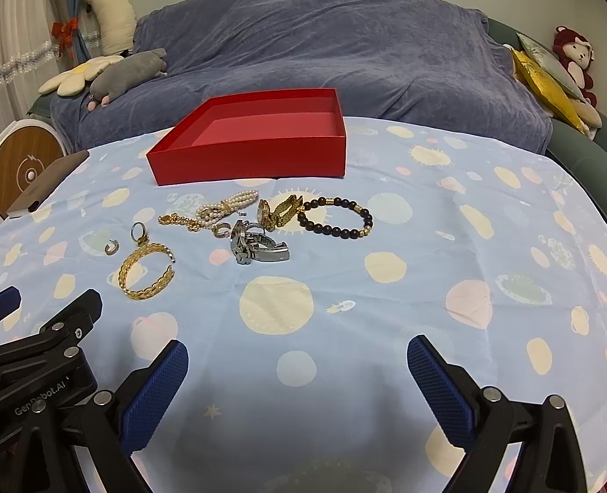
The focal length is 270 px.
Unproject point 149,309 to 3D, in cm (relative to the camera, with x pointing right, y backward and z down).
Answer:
(-12.1, -18.2, 4.8)

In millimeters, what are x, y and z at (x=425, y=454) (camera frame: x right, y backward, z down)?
(72, -109, 118)

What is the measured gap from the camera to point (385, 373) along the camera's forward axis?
148mm

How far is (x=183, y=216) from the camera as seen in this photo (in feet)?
0.858

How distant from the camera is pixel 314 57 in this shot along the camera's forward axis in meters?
0.936

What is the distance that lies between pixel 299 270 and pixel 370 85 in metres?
0.801

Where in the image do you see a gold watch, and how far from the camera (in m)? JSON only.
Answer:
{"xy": [277, 210], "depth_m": 0.252}

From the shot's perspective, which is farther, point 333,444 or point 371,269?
point 371,269

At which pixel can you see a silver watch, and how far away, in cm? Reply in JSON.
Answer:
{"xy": [257, 247], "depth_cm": 21.8}

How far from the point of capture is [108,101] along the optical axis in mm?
828

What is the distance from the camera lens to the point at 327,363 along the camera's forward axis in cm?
15.5

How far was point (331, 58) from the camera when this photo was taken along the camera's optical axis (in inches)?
36.54

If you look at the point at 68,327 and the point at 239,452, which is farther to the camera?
the point at 239,452

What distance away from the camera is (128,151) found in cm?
41.3

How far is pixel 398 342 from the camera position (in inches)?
6.38

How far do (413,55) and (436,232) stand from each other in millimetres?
1150

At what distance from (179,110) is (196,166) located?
734 millimetres

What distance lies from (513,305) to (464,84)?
1.008 m

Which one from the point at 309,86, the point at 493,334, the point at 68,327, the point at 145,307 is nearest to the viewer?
the point at 68,327

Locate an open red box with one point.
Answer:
(251, 138)

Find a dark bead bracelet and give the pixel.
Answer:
(337, 217)
